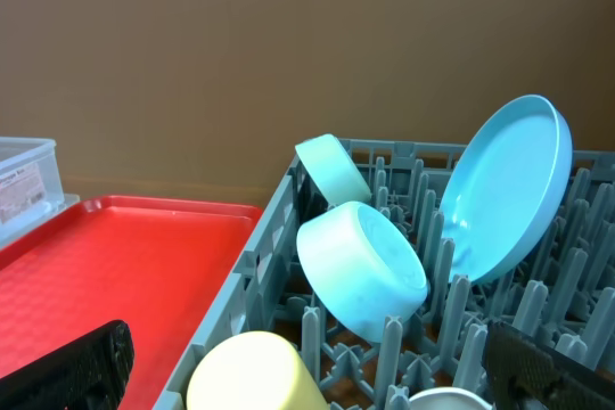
does the blue plate located at 508,182 fall within 50 centimeters of gripper tips
Return JSON. Answer: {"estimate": true}
how far do I still have to push forward to be even with the grey rack located at 587,295
Use cm. Return JSON. Answer: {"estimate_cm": 22.3}
What's the horizontal offset of the grey rack located at 587,295 from the tool tip in this view (cm)? Return JSON. Count left as positive. Answer: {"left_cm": -27.5}
Does the red serving tray located at 128,260 lie on the left-hand or right-hand side of the gripper? Return JSON. Answer: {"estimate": "left"}
